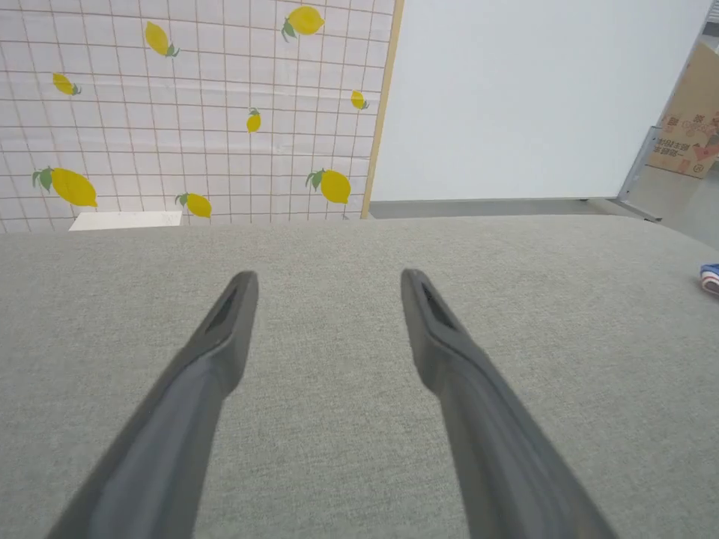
Of the pair the spot at <367, 254> and the lemon-print wall near <98, 112>, the one farther out is the lemon-print wall near <98, 112>.
Comparing how far the spot at <43, 508> and the spot at <7, 195> are from the camera, the nearer is the spot at <43, 508>.
The spot at <117, 325> has a depth from the camera of 219 mm.
Of the spot at <165, 156> and the spot at <577, 346>, the camera is closer to the spot at <577, 346>.
Taking depth into account, the lemon-print wall near <98, 112> and the spot at <577, 346> are 794 mm apart.
Taking depth into account, the spot at <117, 325> and the spot at <367, 254> are 204 mm apart.
The distance between the lens and the spot at <291, 213> is 853 mm.
Going straight from the spot at <43, 508> to the spot at <291, 213> covers 756 mm.
